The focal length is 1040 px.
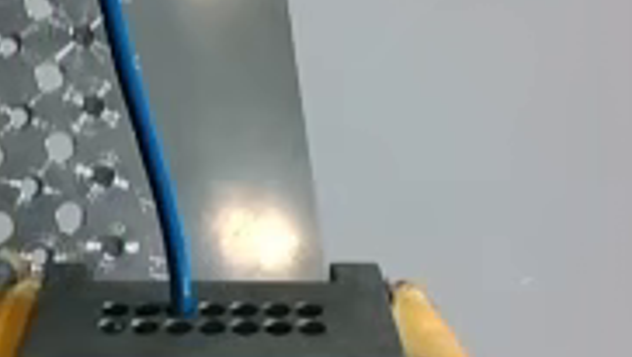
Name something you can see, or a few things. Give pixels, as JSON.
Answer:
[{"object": "black connector", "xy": [213, 337]}]

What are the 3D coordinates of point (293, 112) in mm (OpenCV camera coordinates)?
(-7, -19, 307)

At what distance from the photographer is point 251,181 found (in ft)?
0.99

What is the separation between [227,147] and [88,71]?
4.5cm

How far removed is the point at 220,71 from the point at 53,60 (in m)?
0.05

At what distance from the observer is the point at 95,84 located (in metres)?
0.29

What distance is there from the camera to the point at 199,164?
29.6 cm

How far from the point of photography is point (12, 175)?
277mm

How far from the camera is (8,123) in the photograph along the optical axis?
0.28 metres

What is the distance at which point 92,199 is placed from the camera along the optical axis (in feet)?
0.94

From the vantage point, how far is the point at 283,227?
304 millimetres

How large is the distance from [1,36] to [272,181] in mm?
87

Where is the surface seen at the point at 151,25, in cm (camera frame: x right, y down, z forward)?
(-4.7, -4.3, 29.3)

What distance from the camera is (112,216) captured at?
287 mm
